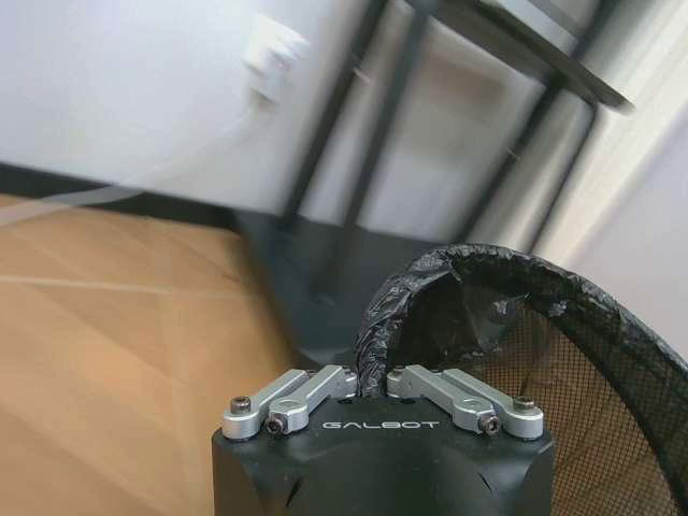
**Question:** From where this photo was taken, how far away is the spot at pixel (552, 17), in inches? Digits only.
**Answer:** 38.6

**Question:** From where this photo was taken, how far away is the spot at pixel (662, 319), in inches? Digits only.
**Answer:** 46.3

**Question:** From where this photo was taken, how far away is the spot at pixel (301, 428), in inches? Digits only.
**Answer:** 5.9

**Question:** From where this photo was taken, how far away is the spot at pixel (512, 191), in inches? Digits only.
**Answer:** 45.4

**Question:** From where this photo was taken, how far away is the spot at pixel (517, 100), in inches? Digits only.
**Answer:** 42.8

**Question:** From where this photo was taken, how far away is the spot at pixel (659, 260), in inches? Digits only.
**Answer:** 47.0

